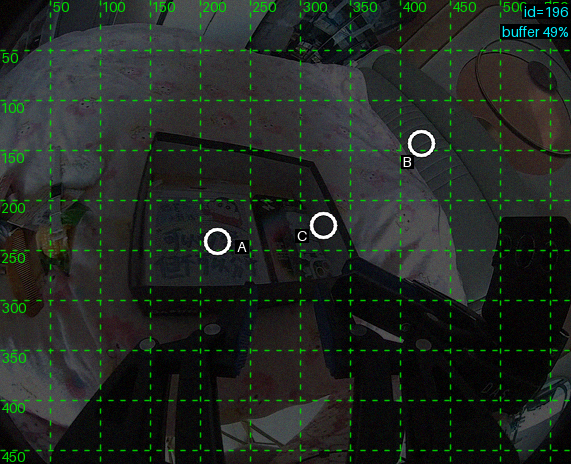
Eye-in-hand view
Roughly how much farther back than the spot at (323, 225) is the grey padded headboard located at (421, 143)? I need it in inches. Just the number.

15.8

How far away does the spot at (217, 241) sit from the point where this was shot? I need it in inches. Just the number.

11.7

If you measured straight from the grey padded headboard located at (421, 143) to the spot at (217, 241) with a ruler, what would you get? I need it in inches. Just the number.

38.0

